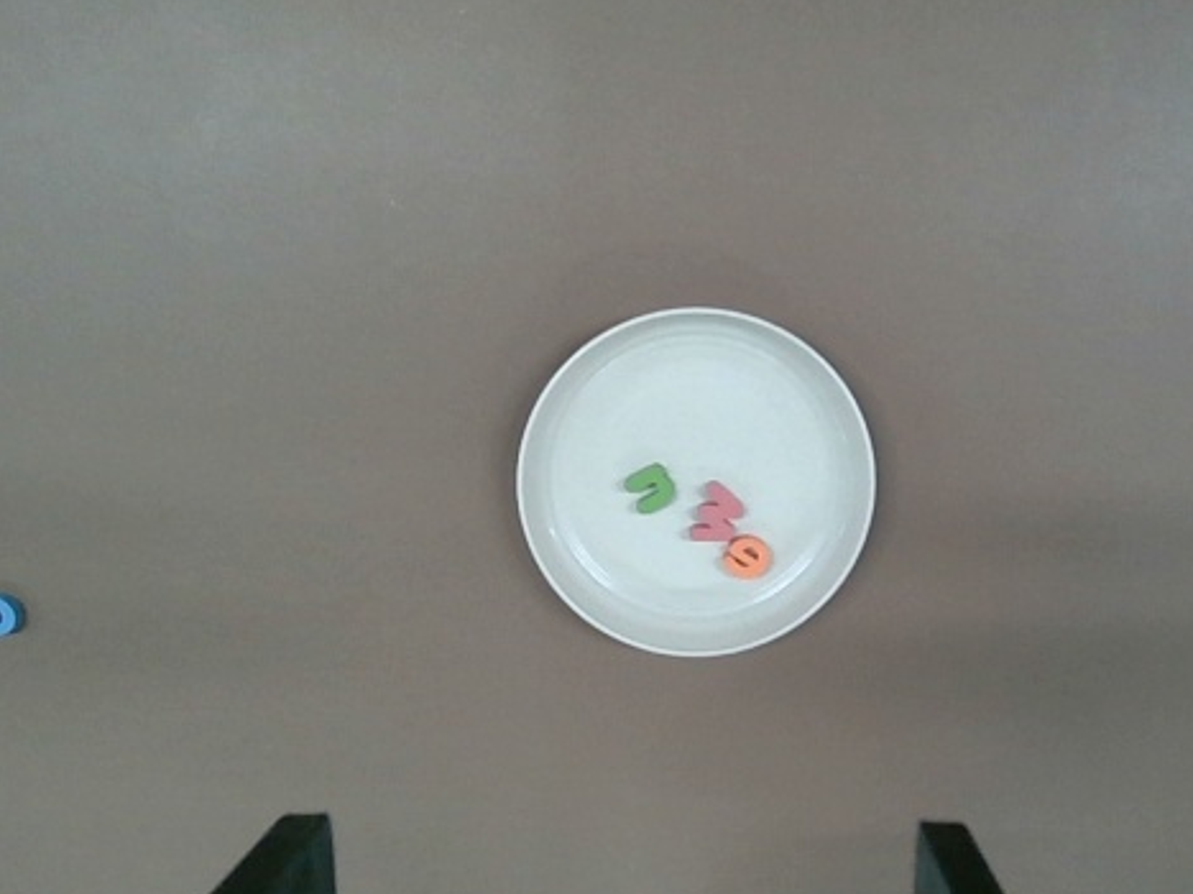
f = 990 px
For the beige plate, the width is 200 mm.
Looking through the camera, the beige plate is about 557 mm away.
